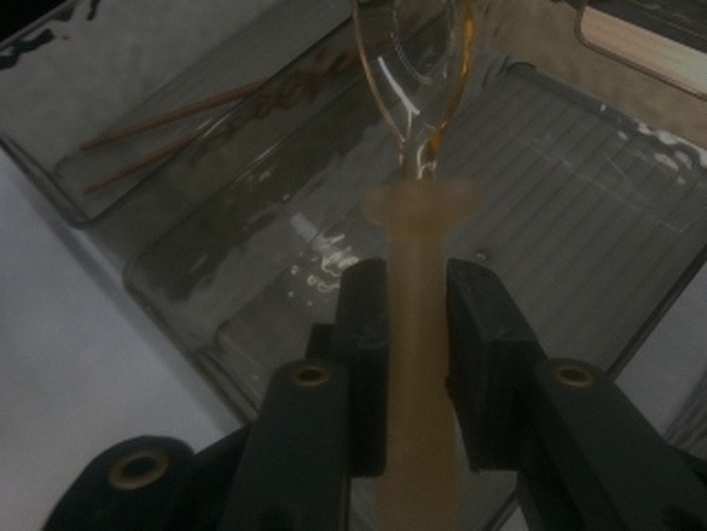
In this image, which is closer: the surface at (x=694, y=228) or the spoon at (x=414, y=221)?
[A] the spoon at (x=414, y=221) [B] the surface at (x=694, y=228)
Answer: [A] the spoon at (x=414, y=221)
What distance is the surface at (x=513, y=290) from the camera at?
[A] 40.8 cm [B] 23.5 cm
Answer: [B] 23.5 cm
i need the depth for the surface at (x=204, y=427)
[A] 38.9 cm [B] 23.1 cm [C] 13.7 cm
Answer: [B] 23.1 cm
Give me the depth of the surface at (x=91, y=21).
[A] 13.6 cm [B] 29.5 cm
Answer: [B] 29.5 cm
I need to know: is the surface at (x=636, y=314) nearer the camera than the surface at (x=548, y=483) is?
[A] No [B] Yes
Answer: [A] No
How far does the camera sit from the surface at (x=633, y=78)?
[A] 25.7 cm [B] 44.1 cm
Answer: [A] 25.7 cm
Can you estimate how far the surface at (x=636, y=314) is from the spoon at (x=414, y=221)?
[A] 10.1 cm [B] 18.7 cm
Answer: [B] 18.7 cm
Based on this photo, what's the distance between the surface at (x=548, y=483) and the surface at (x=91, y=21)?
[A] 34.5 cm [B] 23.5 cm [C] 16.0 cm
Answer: [A] 34.5 cm
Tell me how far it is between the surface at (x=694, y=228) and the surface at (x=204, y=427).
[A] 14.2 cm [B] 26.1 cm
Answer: [B] 26.1 cm
